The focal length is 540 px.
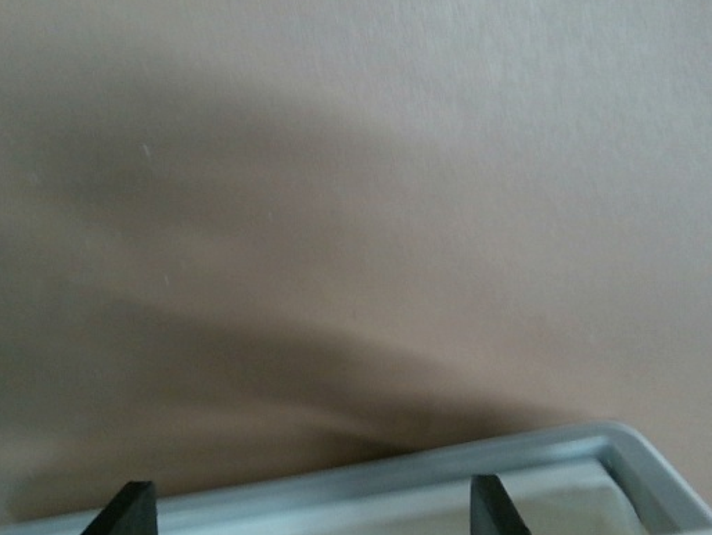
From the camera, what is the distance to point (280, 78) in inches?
6.55

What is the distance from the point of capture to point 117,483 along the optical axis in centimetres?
21.8

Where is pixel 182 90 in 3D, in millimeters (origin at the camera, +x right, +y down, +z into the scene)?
(-54, -55, 167)

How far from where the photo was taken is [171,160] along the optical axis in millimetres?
174

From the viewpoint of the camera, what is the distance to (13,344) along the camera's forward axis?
0.20 meters

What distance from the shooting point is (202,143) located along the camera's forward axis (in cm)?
17.2

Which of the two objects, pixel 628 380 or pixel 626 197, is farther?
pixel 628 380

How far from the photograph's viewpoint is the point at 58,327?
193mm

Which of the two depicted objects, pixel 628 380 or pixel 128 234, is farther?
pixel 628 380

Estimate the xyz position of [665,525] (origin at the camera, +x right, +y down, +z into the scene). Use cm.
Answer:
(9.5, 8.0, 16.2)

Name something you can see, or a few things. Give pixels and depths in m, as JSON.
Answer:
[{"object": "drawer", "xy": [388, 499], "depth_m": 0.196}]

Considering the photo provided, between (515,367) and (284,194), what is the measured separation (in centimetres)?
10.8

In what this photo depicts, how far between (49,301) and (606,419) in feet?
0.71

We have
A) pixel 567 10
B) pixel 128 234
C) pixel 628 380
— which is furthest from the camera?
pixel 628 380

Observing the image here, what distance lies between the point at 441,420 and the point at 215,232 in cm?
11.2

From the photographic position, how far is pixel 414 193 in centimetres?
17.9

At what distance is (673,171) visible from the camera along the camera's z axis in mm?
179

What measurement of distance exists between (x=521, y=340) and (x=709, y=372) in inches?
3.02
